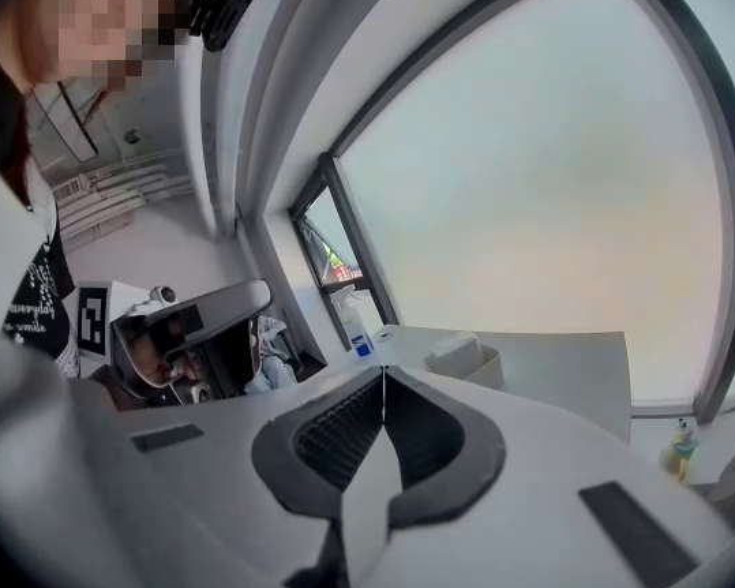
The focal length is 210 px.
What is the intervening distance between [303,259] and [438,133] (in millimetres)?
1564

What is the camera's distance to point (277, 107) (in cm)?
77.0

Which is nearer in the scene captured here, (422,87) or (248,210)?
(422,87)

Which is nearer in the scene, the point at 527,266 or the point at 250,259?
the point at 527,266

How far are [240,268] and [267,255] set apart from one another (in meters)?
0.549

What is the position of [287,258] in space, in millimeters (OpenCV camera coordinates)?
(-738, -313, 1814)

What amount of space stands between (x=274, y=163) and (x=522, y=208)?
1.324m

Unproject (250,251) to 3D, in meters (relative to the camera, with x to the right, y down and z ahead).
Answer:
(-1.327, -0.450, 2.146)

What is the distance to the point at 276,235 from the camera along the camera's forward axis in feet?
5.749

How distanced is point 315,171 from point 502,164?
1.171 metres

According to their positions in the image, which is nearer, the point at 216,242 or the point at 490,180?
the point at 490,180

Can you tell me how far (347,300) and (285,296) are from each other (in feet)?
5.687

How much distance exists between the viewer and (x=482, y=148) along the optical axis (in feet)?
1.800

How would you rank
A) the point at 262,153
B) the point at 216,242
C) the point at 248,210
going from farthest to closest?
the point at 216,242, the point at 248,210, the point at 262,153

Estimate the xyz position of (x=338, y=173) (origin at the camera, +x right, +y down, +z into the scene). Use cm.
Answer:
(-18.4, -72.3, 112.6)

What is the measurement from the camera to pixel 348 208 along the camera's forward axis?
3.841 feet

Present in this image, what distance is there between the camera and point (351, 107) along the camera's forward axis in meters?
0.717

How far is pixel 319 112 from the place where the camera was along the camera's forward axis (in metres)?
0.689

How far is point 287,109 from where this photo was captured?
749mm

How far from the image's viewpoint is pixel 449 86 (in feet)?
1.637

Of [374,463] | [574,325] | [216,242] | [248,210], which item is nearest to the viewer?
[374,463]

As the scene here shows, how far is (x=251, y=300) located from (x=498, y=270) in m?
0.832

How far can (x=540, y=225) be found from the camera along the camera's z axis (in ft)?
1.713
